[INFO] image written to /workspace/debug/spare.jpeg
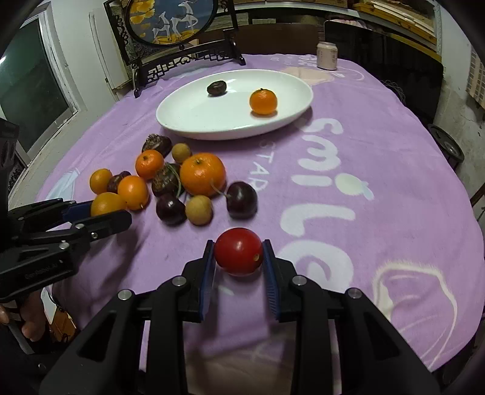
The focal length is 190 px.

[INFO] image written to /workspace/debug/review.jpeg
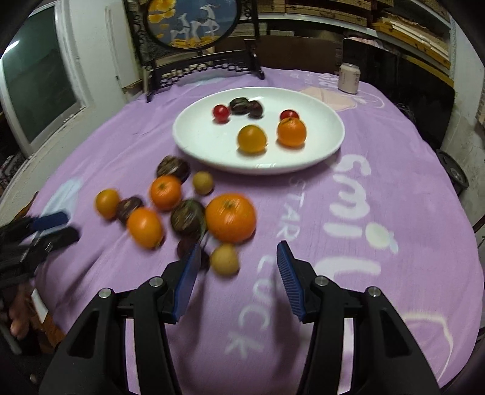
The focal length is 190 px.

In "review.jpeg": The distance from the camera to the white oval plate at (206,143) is 25.9 centimeters.
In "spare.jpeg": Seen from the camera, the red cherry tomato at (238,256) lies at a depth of 10.6 centimeters.
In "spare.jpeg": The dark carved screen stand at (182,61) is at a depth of 50.3 centimeters.
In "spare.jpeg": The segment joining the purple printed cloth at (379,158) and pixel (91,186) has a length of 37.4 centimeters.
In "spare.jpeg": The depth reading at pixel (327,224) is 14.6 centimeters.
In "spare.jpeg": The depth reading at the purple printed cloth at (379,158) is 17.9 centimeters.
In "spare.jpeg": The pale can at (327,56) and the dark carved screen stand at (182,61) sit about 47.6 centimeters from each other.
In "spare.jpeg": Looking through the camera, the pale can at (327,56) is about 37.9 centimeters away.
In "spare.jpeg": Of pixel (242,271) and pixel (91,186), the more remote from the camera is pixel (91,186).
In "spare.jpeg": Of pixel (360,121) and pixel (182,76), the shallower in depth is pixel (360,121).
